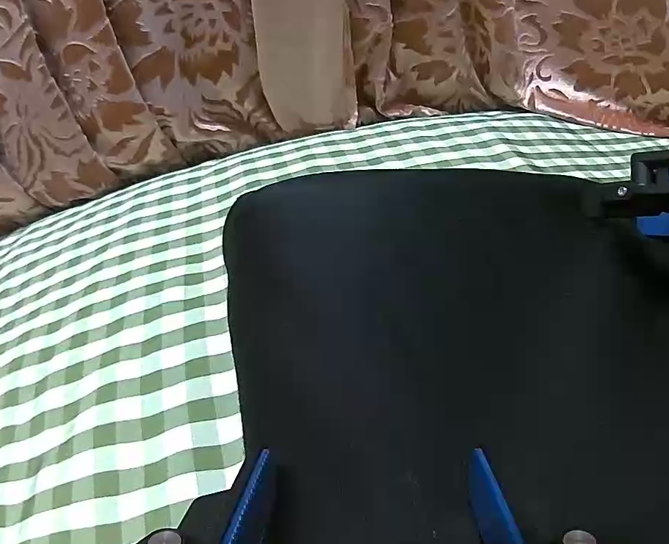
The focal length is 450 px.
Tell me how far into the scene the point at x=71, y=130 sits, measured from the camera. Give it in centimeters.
~40.3 centimeters
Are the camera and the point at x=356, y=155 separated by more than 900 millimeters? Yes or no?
no
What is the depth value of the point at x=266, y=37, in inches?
~16.1 inches
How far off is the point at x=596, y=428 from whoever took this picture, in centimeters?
~12.5 centimeters
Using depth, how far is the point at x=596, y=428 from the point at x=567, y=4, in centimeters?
~50.0 centimeters
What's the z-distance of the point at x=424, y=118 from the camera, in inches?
~19.9 inches
